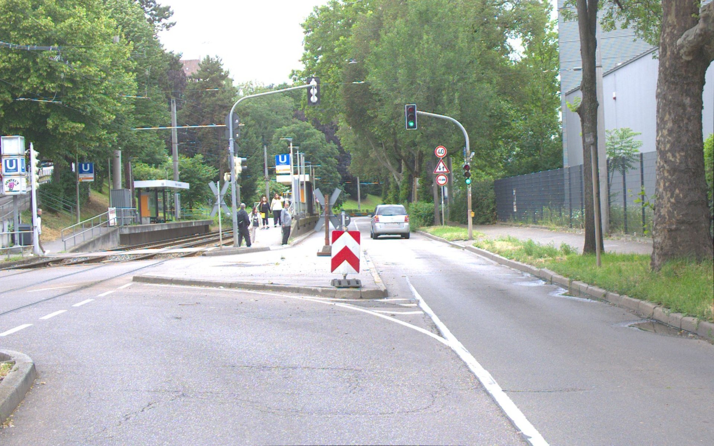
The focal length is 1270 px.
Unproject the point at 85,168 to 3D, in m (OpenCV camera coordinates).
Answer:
(-15.91, -2.96, 75.30)

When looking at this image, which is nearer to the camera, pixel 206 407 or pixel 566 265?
pixel 206 407

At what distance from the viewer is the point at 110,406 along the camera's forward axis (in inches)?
381

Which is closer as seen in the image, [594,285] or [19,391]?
[19,391]

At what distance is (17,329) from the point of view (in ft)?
52.8

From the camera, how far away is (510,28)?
72.4m

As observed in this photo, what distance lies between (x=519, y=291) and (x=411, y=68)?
45477 millimetres

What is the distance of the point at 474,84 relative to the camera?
66.6m

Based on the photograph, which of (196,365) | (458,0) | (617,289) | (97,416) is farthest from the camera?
(458,0)

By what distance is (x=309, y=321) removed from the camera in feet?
56.3

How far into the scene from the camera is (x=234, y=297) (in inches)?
839

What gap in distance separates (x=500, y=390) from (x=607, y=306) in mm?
9751

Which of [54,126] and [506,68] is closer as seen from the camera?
[54,126]

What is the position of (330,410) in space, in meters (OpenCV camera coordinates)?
(-0.18, 1.43, 9.55)

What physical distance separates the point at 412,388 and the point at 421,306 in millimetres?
9074

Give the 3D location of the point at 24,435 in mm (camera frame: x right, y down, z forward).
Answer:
(-2169, 1418, 8378)

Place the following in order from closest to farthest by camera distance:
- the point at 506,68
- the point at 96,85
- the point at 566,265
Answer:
1. the point at 566,265
2. the point at 96,85
3. the point at 506,68

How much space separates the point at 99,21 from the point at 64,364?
47.6 metres

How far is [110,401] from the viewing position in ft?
32.2

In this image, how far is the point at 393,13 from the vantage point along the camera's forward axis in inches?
3022

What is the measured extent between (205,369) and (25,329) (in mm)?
4939

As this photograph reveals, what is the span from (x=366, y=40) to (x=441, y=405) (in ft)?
221

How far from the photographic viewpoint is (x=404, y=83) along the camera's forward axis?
68.3 meters
